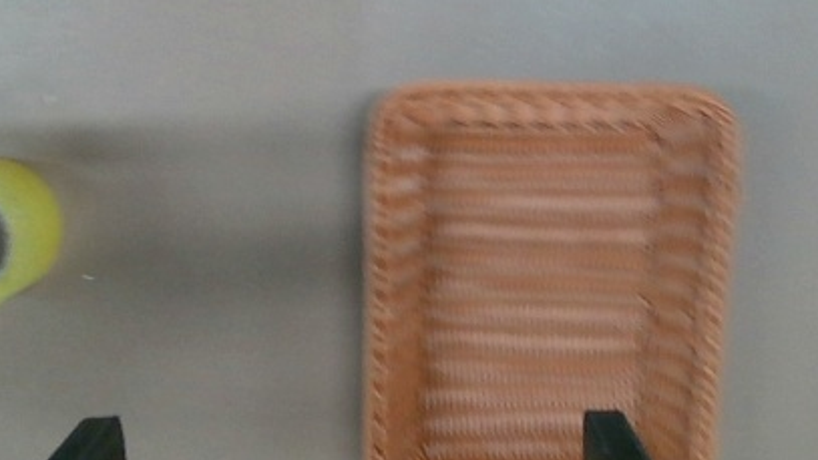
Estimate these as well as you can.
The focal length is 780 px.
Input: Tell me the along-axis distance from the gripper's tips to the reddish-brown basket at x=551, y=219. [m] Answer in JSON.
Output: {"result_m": 0.413}
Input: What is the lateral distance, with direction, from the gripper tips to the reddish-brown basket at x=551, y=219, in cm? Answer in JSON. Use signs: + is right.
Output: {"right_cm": 12.3}
